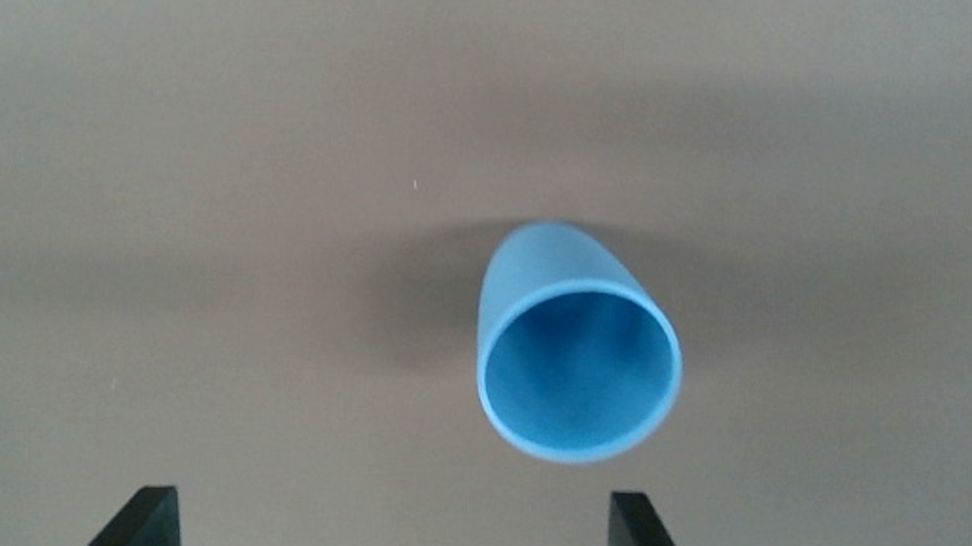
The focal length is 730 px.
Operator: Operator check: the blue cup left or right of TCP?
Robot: Right
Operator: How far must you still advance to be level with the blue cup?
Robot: Around 0.18 m
